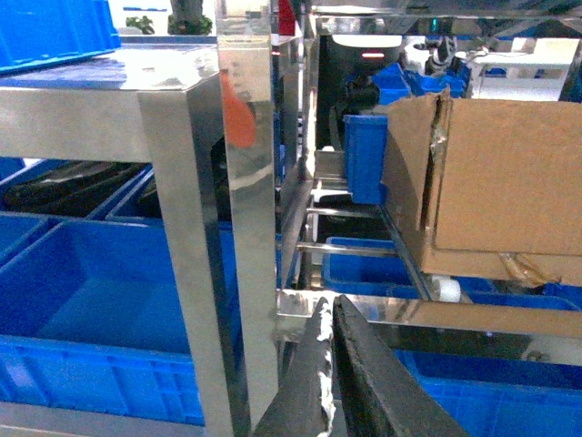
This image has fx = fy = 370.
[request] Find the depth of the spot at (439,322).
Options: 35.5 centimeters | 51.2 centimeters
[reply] 35.5 centimeters
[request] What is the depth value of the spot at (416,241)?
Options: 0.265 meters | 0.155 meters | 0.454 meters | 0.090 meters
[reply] 0.454 meters
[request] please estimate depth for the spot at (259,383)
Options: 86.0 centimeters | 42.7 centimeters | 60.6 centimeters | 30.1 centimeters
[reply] 42.7 centimeters
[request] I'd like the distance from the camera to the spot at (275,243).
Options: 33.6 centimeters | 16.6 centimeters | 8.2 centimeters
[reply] 33.6 centimeters
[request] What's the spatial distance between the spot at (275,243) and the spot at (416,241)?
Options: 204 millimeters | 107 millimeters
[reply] 204 millimeters
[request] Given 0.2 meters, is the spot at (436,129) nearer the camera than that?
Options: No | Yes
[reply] No
